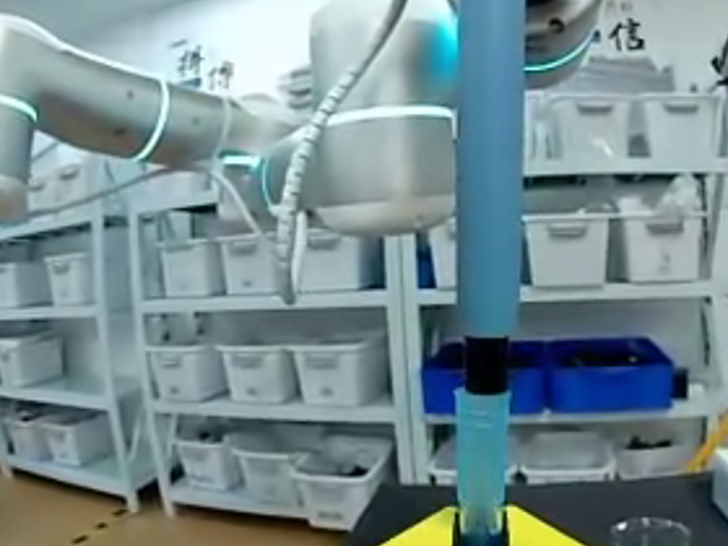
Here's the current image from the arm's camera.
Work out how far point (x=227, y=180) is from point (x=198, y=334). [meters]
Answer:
2.17 m.
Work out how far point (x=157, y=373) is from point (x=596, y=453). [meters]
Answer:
1.81 m.
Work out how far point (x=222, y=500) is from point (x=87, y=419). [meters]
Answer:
1.03 m.
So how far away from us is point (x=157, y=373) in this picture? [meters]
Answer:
2.19 m.
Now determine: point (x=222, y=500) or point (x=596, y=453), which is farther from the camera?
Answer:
Point (x=222, y=500).
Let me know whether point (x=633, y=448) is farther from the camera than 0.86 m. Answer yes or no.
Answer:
Yes.
